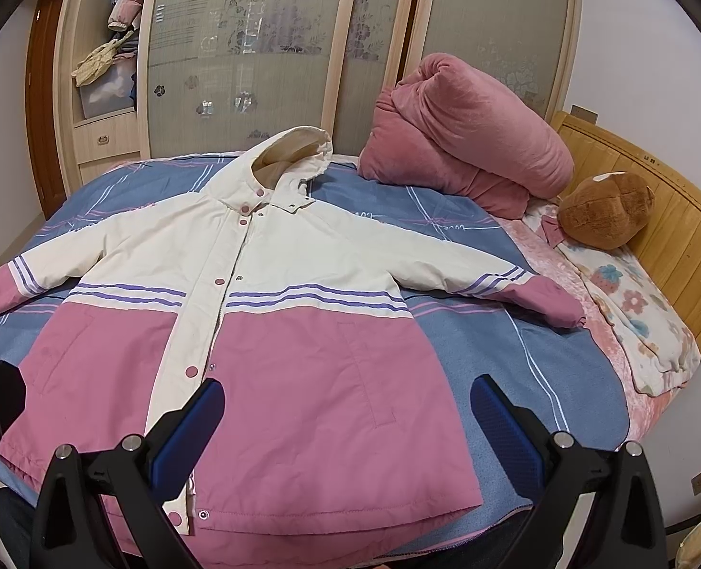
In terms of depth, which comes first from the camera: the rolled pink blanket near 469,132 or the hooded jacket near 277,280? Tell me briefly.
Answer: Looks like the hooded jacket.
Tell me: point 425,203 or the bed near 521,347, which is nearer the camera? Answer in a sentence.
Answer: That would be the bed near 521,347.
Estimate how far point 425,203 lies from the bed near 521,347 in the physical scene. Use centimetres. Tell me briefly.
Answer: Roughly 53.7 centimetres.
Point 409,253 and the rolled pink blanket near 469,132: distance in centimetres? Answer in a sentence.
Answer: My estimate is 45.8 centimetres.
Compare the depth of point 436,329 and point 493,468. Which is farther? Answer in a sentence.
Answer: Point 436,329 is further away.
Which is nearest the camera out of point 327,523 and point 556,315? Answer in a sentence.
Answer: Point 327,523 sits closer.
Report the depth value at point 409,253. Use centimetres. Tell me briefly.
Answer: 49.4 centimetres from the camera.
what depth is point 423,286 at
Use centimetres. Tell me briefly.
Answer: Maybe 46.3 centimetres.
